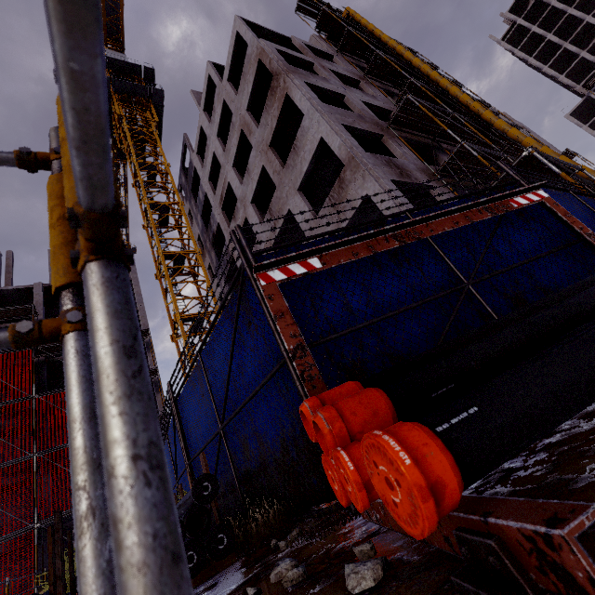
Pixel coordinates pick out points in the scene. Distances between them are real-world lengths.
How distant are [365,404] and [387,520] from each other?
1.64 ft

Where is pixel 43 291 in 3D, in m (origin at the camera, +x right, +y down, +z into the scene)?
(-23.81, -0.57, 27.86)

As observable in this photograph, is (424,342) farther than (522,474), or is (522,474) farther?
(424,342)

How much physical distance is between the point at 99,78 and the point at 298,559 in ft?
7.29

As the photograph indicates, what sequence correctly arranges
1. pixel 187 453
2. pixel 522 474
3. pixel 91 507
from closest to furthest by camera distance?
pixel 91 507 < pixel 522 474 < pixel 187 453

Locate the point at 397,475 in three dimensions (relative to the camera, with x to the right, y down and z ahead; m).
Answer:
(0.26, 0.47, 0.78)

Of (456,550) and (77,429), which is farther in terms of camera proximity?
(456,550)

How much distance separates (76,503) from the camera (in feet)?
1.29

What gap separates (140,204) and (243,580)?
26.9 m

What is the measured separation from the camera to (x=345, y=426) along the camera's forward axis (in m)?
1.49

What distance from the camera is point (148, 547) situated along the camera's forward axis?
0.23m

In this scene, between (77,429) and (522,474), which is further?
(522,474)

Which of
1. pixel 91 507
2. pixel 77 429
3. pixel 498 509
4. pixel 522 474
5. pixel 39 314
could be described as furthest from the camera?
pixel 39 314

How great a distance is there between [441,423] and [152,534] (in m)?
0.85

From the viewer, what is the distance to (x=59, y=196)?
659 mm

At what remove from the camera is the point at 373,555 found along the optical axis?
1240 mm

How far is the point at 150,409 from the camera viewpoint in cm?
30

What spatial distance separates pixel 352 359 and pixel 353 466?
4.45 feet

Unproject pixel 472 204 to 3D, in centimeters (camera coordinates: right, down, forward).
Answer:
(187, -100, 318)

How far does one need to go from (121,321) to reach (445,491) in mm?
846

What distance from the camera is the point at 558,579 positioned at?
1.86ft

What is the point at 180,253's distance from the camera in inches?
775

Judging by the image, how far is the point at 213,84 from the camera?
24531 millimetres
